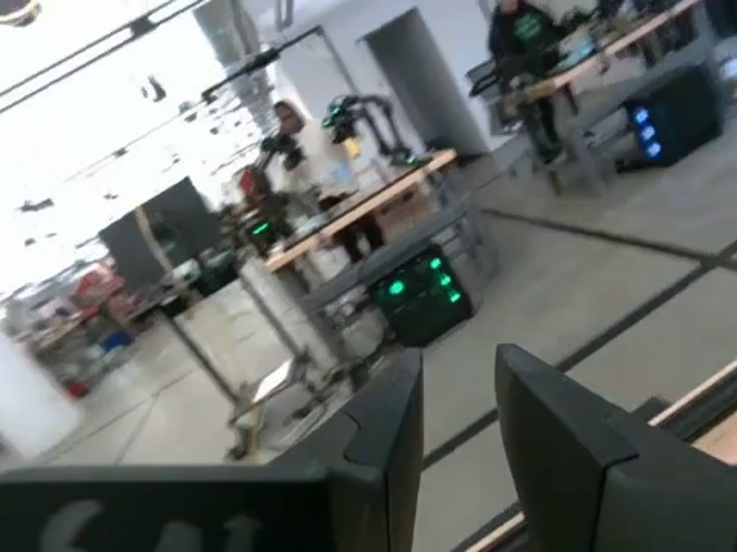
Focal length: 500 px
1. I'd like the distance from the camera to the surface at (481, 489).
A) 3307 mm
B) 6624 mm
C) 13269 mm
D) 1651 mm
D)
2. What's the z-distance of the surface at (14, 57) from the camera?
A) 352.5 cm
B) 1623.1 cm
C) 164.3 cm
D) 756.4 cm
A)
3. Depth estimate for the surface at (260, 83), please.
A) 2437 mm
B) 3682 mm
B)
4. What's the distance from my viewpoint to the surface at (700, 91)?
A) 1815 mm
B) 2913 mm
B)
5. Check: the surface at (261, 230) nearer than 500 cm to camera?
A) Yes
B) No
A)
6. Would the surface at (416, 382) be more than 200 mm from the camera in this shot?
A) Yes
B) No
B)
